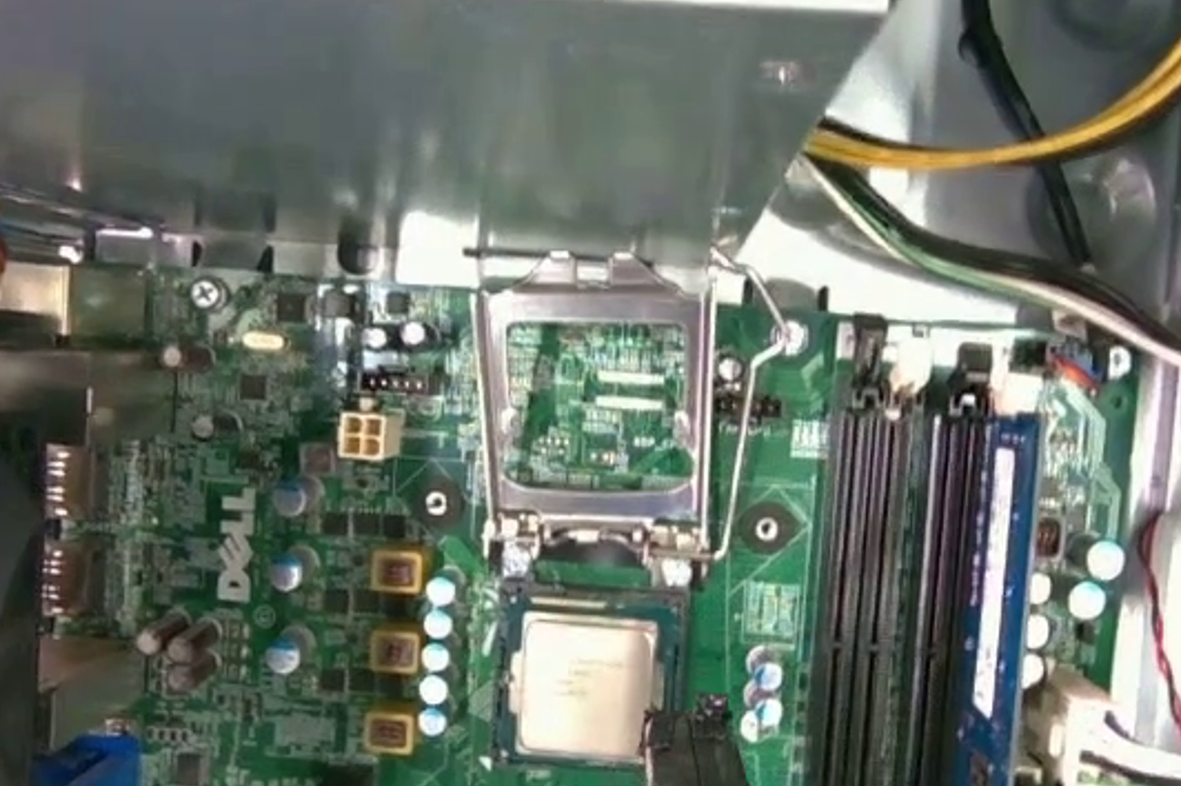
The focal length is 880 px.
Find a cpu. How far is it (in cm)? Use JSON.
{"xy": [587, 676], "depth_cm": 19.6}
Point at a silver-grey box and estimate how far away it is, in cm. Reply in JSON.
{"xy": [371, 105], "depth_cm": 8.7}
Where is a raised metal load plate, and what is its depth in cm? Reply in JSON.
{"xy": [596, 405], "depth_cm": 19.9}
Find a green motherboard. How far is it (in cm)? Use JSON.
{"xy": [265, 527], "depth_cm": 20.2}
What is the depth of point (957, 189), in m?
0.20
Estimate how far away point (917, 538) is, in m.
0.20
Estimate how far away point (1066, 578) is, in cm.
19.6
